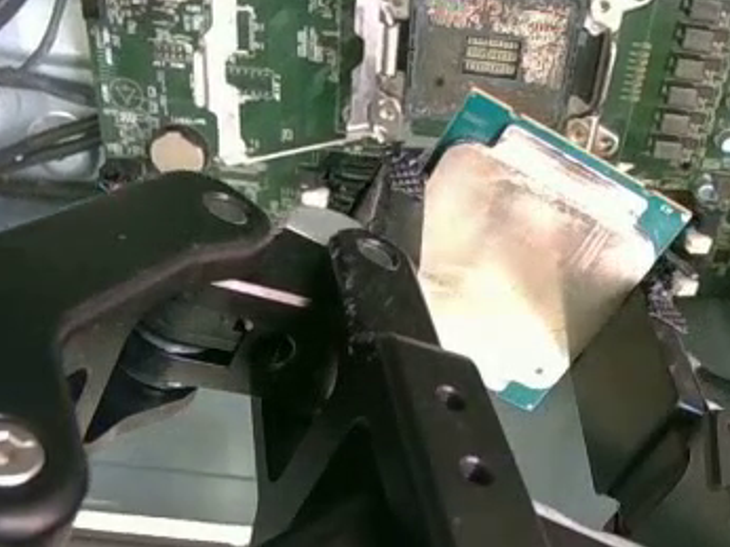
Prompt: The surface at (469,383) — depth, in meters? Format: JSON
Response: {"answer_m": 0.090}

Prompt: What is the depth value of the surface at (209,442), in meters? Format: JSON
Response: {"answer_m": 0.256}

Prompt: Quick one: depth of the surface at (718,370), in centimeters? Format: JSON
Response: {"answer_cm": 30.2}

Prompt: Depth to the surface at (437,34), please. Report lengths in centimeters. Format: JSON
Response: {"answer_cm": 29.1}

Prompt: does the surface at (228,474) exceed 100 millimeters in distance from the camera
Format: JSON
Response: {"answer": true}

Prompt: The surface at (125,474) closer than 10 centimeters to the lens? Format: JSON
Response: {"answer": false}

